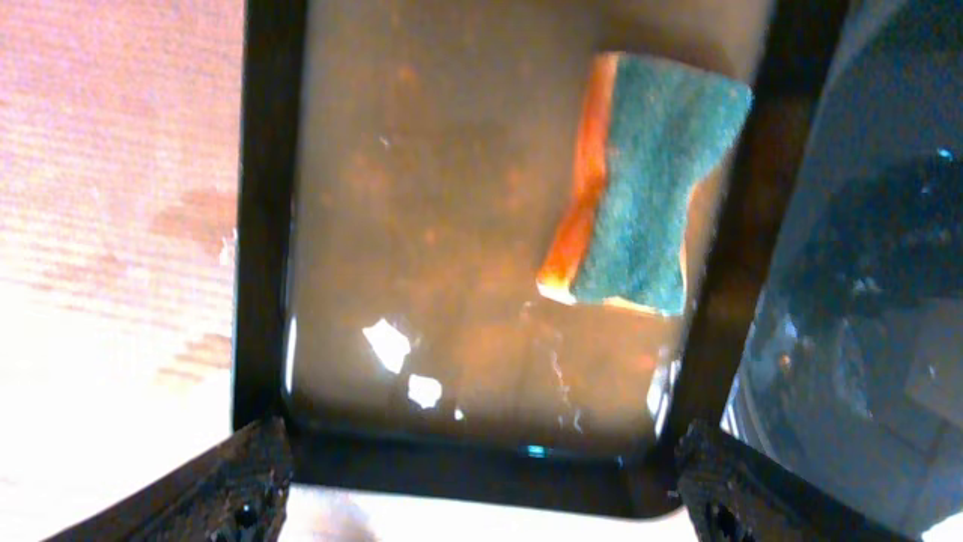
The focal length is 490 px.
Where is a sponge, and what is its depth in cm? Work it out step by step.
Pixel: (664, 110)
Endpoints: (615, 303), (676, 64)
Span in pixels = √((676 - 615)² + (303 - 64)²) = 247 px
Physical span ≈ 9.0 cm
Depth = focal length · physical span / span in pixels = 490 · 9.0 / 247 = 17.9 cm
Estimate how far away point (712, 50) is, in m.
0.185
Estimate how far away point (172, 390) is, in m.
0.215
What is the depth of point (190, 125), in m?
0.188
